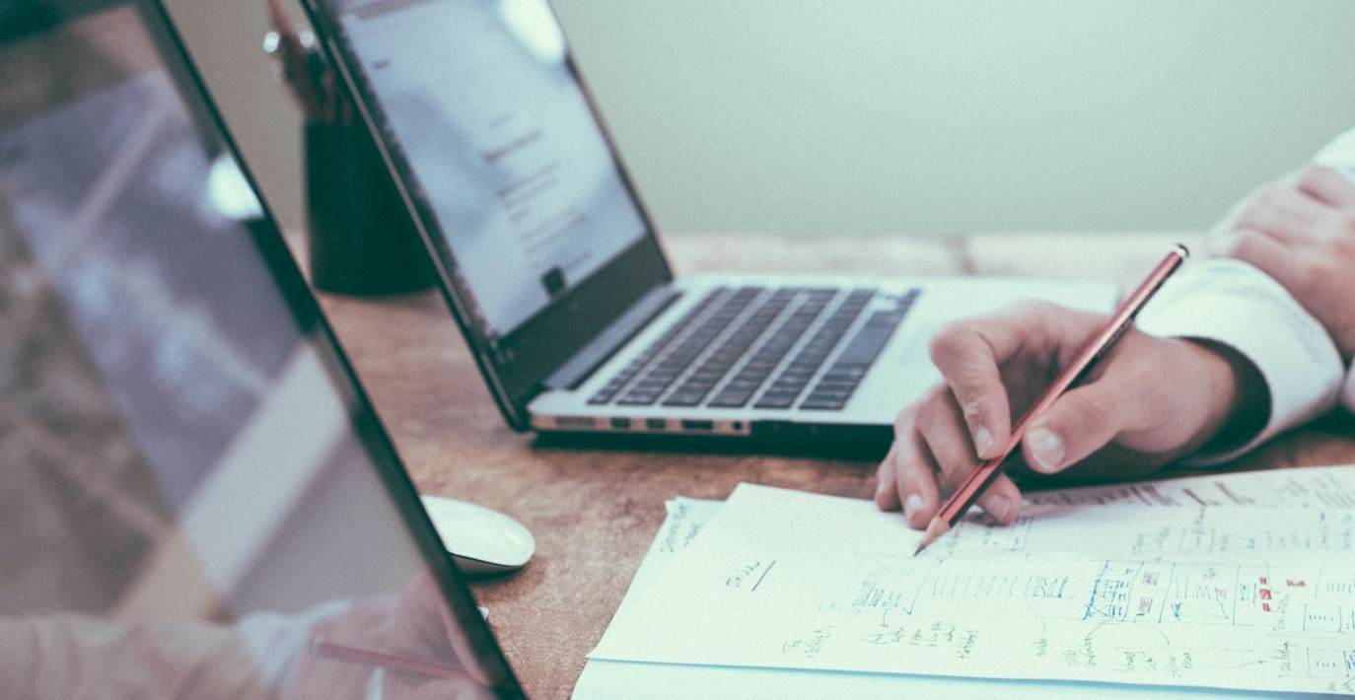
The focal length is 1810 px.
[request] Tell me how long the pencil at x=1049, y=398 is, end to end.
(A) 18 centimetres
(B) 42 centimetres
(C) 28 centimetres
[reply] (A)
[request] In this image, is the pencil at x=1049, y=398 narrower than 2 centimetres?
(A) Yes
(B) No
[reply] (A)
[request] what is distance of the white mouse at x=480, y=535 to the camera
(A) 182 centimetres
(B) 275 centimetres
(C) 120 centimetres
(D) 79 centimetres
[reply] (D)
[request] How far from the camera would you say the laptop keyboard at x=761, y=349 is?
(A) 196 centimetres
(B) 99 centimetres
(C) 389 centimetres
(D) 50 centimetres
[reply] (B)
